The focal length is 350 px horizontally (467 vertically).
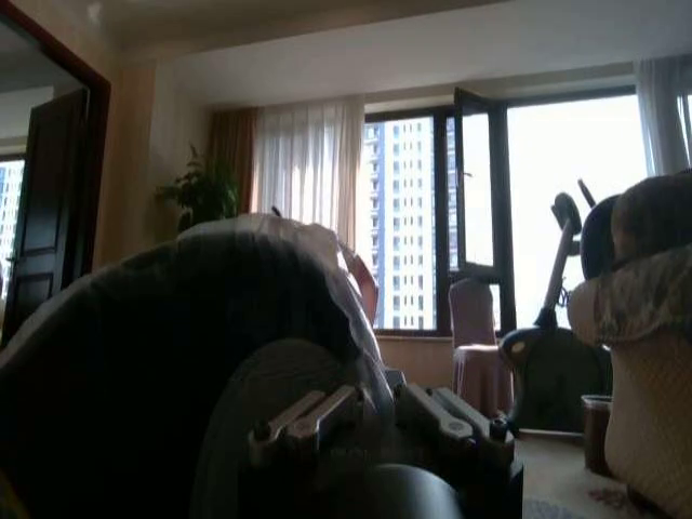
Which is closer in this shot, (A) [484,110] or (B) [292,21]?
(B) [292,21]

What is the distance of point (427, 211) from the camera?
3614 millimetres

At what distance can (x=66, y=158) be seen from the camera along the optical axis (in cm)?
293.8

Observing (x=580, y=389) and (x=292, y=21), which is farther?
(x=292, y=21)

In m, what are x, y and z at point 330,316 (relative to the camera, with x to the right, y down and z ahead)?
(-0.011, 0.021, 0.207)

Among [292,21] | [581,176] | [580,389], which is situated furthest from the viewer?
[581,176]

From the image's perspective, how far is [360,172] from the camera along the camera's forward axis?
11.728 ft

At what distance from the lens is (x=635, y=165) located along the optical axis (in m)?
3.245

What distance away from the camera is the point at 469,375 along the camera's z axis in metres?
2.700

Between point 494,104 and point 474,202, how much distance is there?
0.832m

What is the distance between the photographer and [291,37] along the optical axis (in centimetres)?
282.2

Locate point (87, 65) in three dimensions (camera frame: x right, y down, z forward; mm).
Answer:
(-2165, -1259, 2897)

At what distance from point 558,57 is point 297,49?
7.403 ft

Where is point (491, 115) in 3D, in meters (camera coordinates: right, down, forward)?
(1.475, -1.179, 3.602)

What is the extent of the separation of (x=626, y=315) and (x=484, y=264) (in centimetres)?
238.5

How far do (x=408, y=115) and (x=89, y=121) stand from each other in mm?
2968

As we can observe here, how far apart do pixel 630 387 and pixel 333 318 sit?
1.538 metres

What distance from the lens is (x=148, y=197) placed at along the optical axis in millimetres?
2968

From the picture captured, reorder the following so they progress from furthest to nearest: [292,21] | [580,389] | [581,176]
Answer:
[581,176]
[292,21]
[580,389]

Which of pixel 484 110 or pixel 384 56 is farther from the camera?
pixel 484 110

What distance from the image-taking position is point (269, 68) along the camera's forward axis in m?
3.211

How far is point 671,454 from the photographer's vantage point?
107.4cm

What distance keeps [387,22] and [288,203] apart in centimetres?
166.6
